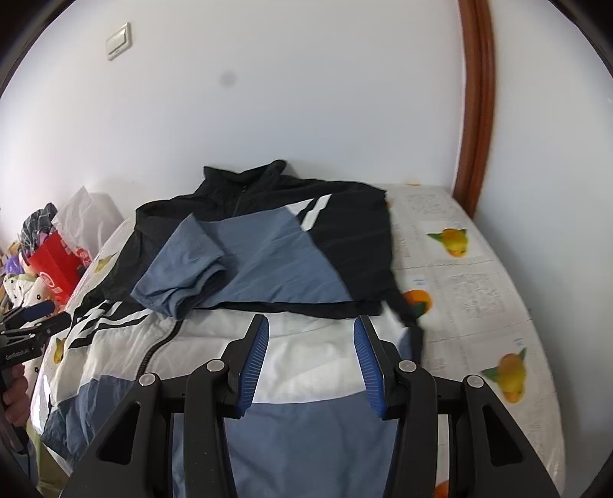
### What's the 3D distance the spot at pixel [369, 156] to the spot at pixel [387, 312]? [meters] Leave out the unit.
0.373

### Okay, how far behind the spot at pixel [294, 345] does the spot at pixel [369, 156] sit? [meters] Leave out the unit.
0.247

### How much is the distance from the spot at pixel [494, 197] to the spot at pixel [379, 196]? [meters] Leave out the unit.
0.278

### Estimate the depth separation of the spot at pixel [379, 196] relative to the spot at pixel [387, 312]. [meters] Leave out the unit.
0.172

